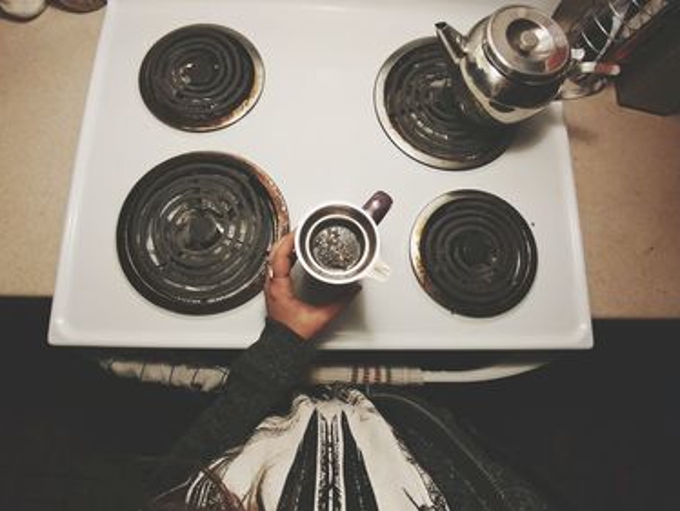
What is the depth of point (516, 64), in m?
0.859
